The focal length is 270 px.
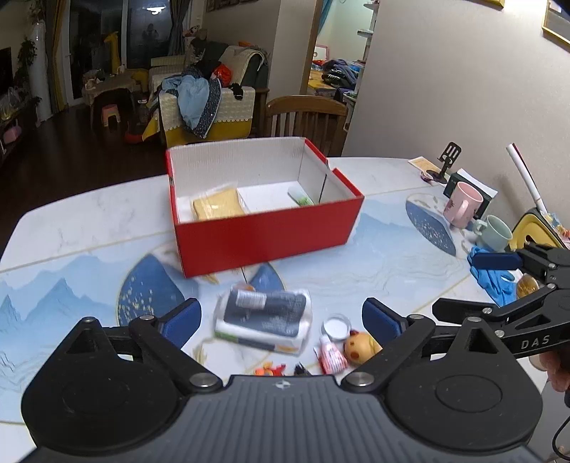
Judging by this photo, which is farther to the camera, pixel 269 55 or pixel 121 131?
pixel 121 131

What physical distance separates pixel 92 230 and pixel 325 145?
1.203m

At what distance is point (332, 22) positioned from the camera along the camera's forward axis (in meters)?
3.605

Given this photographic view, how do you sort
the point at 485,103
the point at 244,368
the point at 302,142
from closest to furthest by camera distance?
the point at 244,368
the point at 302,142
the point at 485,103

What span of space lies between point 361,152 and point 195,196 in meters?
0.958

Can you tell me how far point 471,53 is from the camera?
1.812 ft

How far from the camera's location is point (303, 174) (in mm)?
553

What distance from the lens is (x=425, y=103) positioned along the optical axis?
0.805 meters

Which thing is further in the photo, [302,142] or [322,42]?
[322,42]

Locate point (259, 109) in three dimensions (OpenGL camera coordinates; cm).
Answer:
(-18.5, 100.4, -190.4)

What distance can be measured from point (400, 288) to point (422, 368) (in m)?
0.390

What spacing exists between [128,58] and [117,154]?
8.611ft

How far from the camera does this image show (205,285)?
14.43 inches

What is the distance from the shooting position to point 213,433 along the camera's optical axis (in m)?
0.041

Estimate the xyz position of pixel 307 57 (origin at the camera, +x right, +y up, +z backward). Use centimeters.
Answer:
(19.7, 146.0, -179.4)

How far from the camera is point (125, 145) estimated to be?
2017 millimetres

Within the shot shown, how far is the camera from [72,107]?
2862 mm
